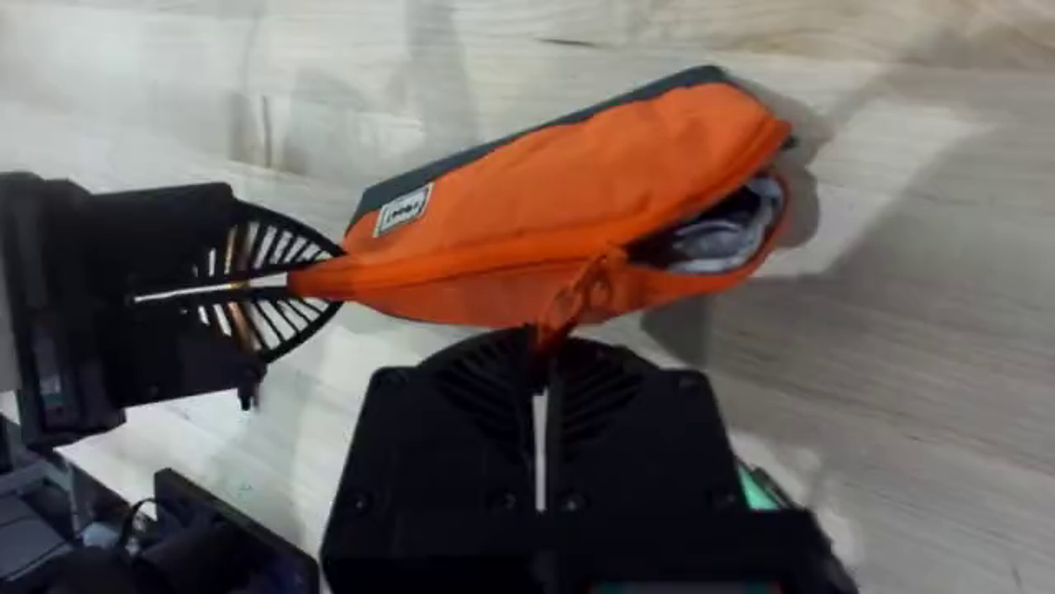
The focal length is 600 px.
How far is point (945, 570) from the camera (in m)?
0.249
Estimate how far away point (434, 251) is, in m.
0.232
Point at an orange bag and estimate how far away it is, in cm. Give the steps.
Location: (515, 236)
Edges: (366, 303), (775, 154)
Size in pixels = sqrt((775 - 366)^2 + (303 - 154)^2) = 435 px
Actual size ≈ 16.4 cm
Depth = focal length * actual size / size in pixels = 600 * 16.4 / 435 = 22.6 cm
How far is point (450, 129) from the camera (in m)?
0.323
